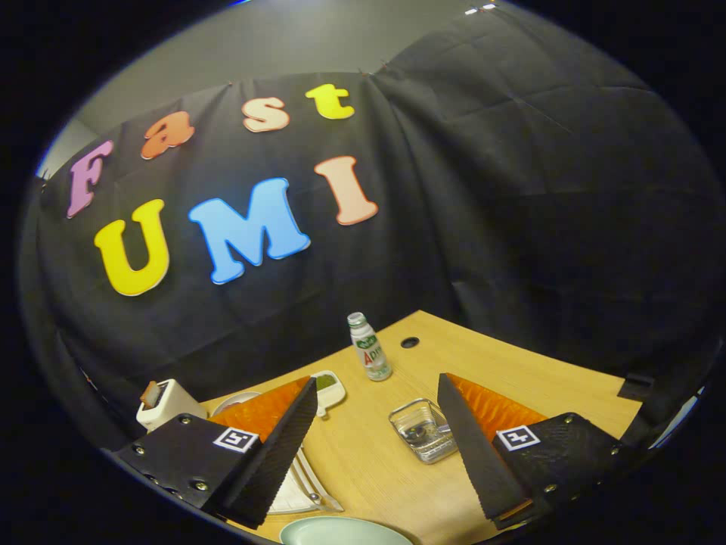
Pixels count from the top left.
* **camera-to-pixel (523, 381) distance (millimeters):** 341
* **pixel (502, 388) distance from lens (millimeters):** 352
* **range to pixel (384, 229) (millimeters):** 937
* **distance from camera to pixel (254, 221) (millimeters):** 753
